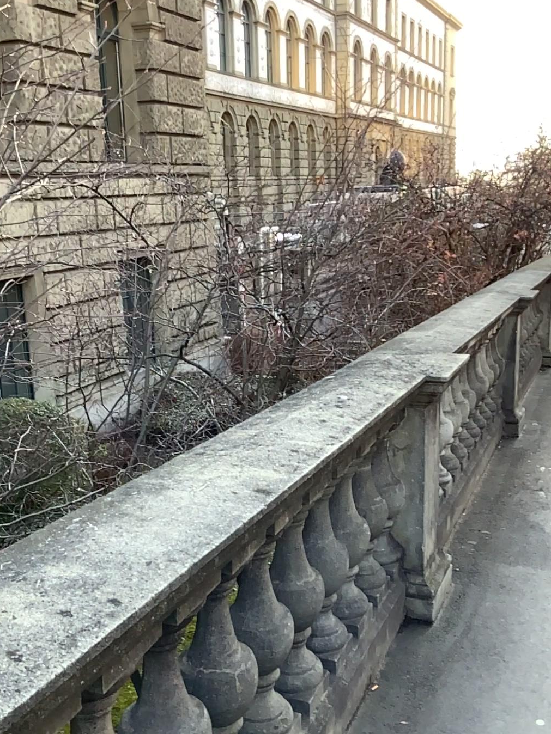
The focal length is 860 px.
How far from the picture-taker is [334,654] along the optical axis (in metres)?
2.77

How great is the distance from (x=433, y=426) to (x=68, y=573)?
94.5 inches

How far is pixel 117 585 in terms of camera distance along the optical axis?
4.37 ft

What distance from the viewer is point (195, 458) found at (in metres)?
2.04

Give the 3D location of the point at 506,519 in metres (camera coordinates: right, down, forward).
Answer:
(1.24, 0.83, 4.61)

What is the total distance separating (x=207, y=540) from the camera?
5.10 ft

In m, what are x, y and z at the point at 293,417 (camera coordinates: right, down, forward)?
(0.05, 0.15, 2.45)

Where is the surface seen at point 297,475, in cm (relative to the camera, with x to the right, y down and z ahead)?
(5, 25, 196)

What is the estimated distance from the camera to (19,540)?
158 cm

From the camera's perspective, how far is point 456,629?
339cm

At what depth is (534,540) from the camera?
4337 millimetres

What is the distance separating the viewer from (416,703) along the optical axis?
2.87m

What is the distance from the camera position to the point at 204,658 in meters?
1.90
